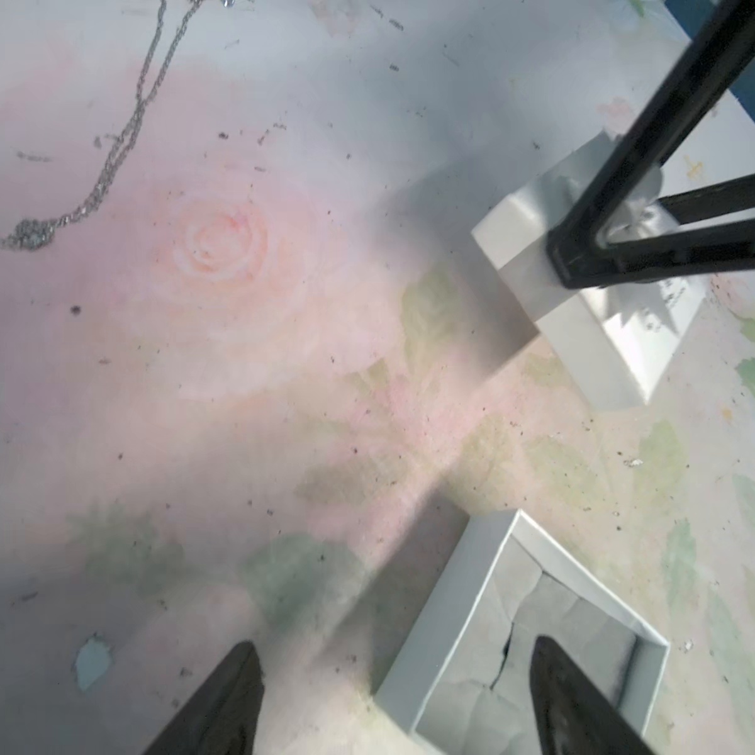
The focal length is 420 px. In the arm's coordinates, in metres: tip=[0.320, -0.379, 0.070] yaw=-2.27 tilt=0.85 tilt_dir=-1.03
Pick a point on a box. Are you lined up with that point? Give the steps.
Box: at (443, 622)
Going straight down, the gripper lands at: (340, 616)
Error right in the image ~ 0.030 m
Error up in the image ~ -0.002 m
Image right, in the arm's axes = (cos(yaw), sin(yaw)) = (cos(-2.27), sin(-2.27)) = (-0.644, -0.765)
Image up, in the arm's axes = (-sin(yaw), cos(yaw)) = (0.765, -0.644)
Move = error right * image right + error up * image up = 0.030 * (-0.644, -0.765) + (-0.002) * (0.765, -0.644) = (-0.021, -0.022) m
Goal = tip + move = (0.320, -0.379) + (-0.021, -0.022) = (0.299, -0.401) m
Length of the move = sqrt((-0.021)**2 + (-0.022)**2) = 0.030 m
Lined up (within 0.02 m)? 0.030 >= 0.02, so no
